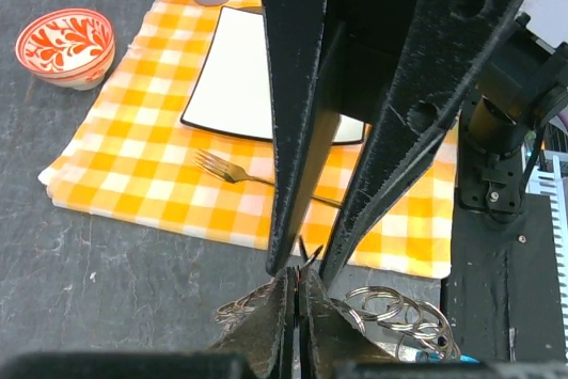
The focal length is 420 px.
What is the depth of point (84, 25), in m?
0.533
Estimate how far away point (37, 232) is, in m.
0.447
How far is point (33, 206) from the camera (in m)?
0.462
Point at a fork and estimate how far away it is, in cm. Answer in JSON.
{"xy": [231, 173], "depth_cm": 47.5}
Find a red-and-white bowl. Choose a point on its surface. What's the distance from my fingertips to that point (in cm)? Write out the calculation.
Where the fingertips would meet: at (298, 278), depth ~ 14.9 cm
Red-and-white bowl: at (67, 47), depth ~ 54.0 cm
Ahead = object depth - fingertip depth = 54.0 - 14.9 = 39.1 cm
Right of the fingertips ~ -30.5 cm
Down from the fingertips ~ -25.1 cm
Straight-line distance = sqrt(ahead**2 + right**2 + down**2) = sqrt(39.1**2 + (-30.5)**2 + (-25.1)**2) = 55.6 cm
